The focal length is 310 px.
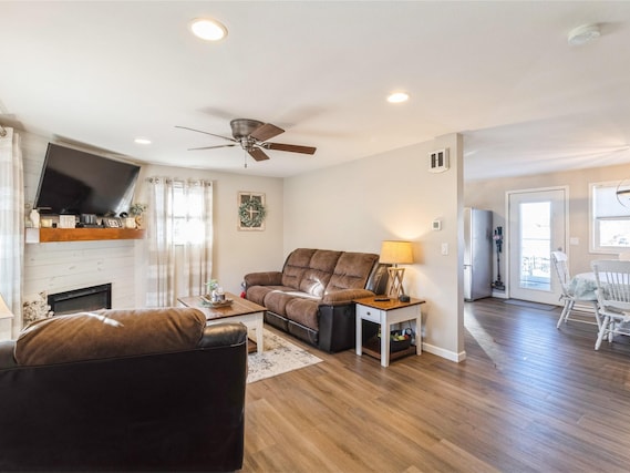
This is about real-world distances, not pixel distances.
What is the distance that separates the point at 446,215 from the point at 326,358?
1.98 metres

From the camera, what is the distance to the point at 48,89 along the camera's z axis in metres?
2.30

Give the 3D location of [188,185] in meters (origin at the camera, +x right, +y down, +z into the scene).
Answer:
(-2.01, -0.81, 5.04)

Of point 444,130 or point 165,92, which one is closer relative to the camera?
point 165,92

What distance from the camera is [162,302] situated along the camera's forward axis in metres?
4.73

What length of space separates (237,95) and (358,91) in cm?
91

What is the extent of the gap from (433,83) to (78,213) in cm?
394

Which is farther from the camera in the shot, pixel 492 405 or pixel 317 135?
pixel 317 135

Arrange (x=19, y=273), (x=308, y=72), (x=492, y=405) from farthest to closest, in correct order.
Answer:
(x=19, y=273) > (x=492, y=405) > (x=308, y=72)

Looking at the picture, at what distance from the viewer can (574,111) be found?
8.63 ft

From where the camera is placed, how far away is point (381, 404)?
2.43m

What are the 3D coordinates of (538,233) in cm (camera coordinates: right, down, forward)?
(408, -6, 566)

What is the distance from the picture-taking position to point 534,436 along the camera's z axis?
6.67 feet

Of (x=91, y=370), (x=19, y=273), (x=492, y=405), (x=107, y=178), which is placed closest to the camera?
(x=91, y=370)

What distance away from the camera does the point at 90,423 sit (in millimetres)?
1319

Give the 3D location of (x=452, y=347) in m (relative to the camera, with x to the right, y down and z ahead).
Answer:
(1.44, 1.16, 3.27)

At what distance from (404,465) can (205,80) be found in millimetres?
2709

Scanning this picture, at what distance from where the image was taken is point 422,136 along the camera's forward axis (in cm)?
337

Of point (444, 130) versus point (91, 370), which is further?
point (444, 130)

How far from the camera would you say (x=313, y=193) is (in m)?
5.39

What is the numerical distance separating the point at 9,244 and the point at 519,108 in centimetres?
455

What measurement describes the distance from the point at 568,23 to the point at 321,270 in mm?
3662

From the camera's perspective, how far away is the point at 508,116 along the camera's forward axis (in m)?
2.75
